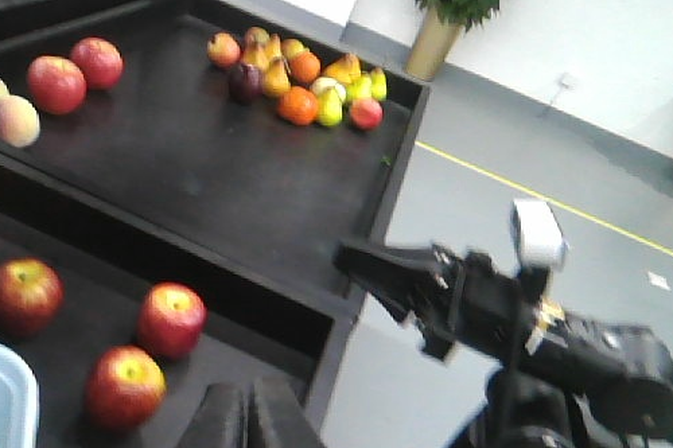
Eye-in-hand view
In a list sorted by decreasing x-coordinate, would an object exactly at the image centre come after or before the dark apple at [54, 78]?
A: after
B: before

B: before

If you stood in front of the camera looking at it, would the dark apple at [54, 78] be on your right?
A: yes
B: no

A: yes

